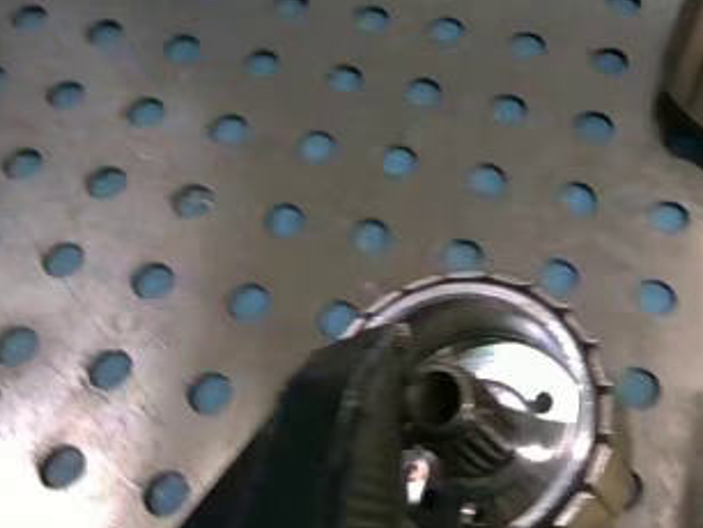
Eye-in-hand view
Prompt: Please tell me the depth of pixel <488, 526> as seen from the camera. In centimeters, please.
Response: 9.9 cm

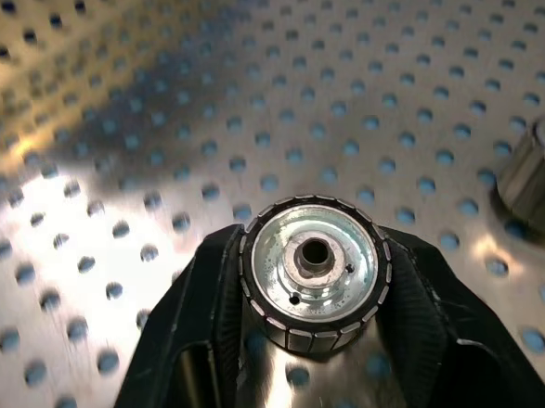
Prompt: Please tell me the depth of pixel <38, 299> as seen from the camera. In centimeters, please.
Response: 11.5 cm

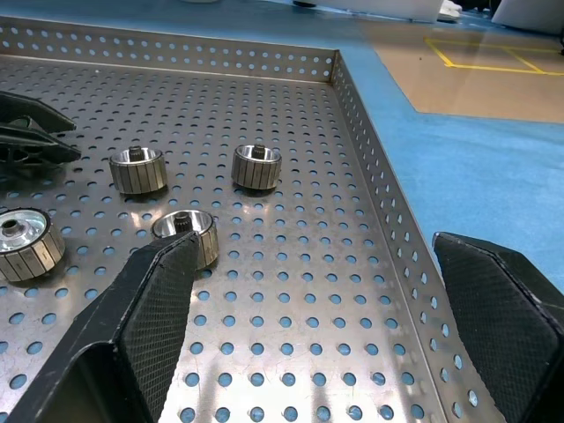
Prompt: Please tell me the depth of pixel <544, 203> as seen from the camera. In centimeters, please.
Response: 27.6 cm

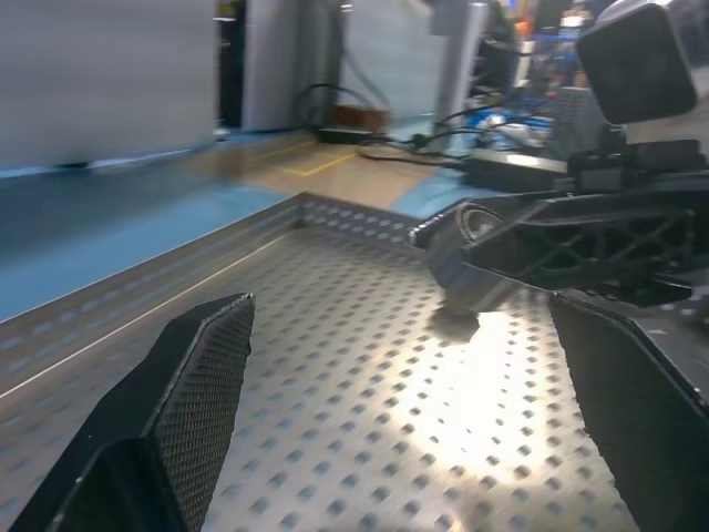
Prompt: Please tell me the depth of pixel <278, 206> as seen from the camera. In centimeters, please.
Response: 44.1 cm

